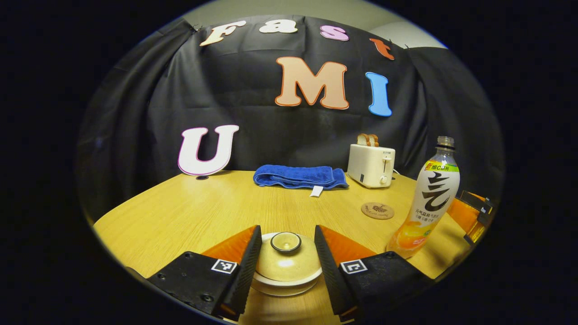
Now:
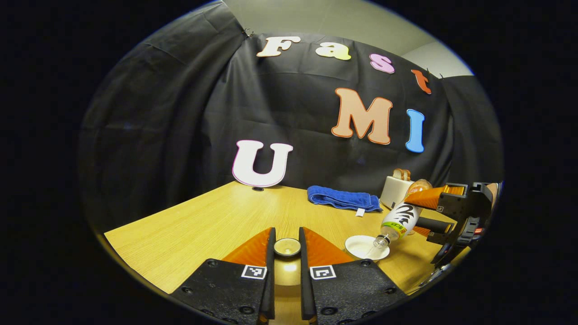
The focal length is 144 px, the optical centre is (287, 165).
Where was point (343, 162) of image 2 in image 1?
[295, 135]
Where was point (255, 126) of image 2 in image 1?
[198, 112]
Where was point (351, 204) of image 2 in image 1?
[305, 182]
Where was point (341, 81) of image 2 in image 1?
[284, 51]
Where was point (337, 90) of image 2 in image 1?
[278, 59]
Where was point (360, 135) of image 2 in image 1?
[310, 102]
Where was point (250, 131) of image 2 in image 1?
[194, 119]
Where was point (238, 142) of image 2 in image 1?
[183, 133]
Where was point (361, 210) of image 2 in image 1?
[318, 188]
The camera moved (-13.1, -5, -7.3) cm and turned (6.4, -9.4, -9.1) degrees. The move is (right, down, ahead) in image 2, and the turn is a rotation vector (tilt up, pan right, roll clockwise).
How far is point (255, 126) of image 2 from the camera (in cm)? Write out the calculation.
Match in image 1: (198, 112)
Lens distortion: too large to triangulate
Depth by eye ≈ 76.7 cm
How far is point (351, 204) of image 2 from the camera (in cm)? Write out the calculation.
Match in image 1: (305, 182)
Lens distortion: too large to triangulate
Depth by eye ≈ 51.2 cm
